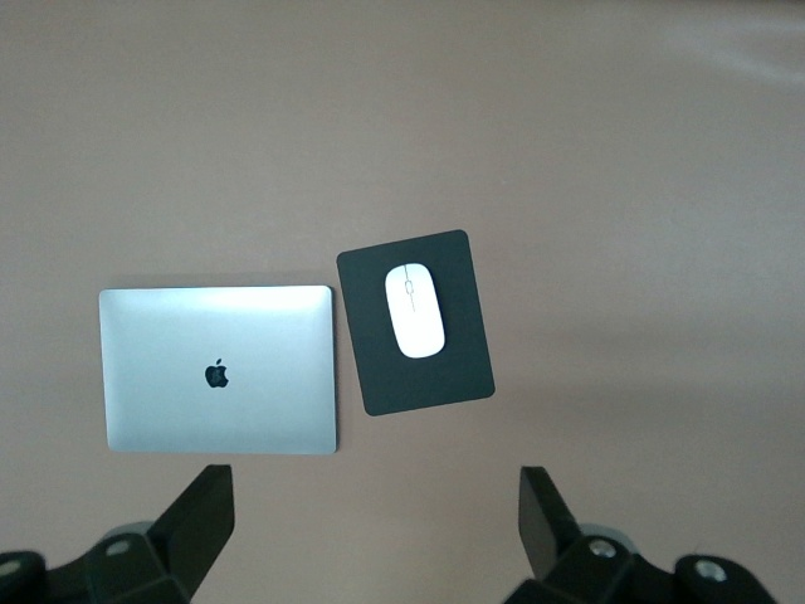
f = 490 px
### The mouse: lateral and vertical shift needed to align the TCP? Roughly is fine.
Right by 16 mm, up by 35 mm.

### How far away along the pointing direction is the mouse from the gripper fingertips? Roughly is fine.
425 mm.

